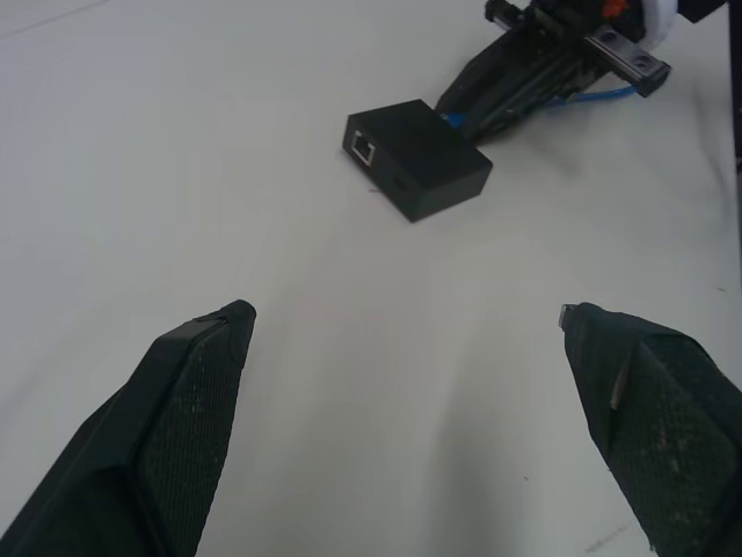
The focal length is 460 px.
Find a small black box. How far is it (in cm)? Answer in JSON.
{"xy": [429, 168], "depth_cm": 19.6}
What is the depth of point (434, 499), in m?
0.133
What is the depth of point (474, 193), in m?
0.215
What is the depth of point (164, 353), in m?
0.073
